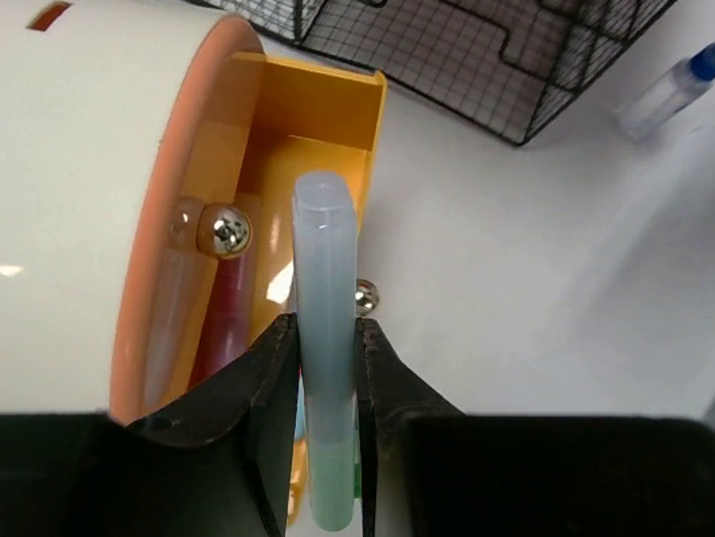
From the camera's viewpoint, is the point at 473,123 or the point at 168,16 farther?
the point at 473,123

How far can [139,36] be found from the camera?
0.597ft

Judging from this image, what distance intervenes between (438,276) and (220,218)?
10.20 inches

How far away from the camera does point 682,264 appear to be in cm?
45.6

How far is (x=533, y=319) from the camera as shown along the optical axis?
0.431 meters

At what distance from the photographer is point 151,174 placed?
163mm

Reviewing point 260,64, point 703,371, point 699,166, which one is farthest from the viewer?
point 699,166

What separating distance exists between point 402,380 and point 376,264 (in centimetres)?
33.3

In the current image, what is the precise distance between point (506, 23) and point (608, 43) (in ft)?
0.515

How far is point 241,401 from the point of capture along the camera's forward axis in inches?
3.39

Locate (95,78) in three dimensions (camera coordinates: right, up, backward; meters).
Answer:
(-0.086, 0.063, -0.171)

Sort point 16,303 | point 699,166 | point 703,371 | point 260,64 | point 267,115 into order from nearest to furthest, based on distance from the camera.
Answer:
point 16,303 → point 260,64 → point 267,115 → point 703,371 → point 699,166

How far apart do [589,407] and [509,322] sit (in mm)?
92

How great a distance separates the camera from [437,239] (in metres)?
0.437

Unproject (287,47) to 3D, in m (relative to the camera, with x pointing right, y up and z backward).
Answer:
(-0.062, 0.195, -0.463)

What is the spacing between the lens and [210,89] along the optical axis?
7.39 inches

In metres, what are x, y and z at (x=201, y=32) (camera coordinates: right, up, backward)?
(-0.057, 0.086, -0.189)

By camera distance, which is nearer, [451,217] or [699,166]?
[451,217]

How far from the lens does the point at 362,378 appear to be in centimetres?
10.0

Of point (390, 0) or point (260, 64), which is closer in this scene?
point (260, 64)

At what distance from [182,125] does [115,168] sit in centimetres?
2.6

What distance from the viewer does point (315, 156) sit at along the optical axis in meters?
0.331
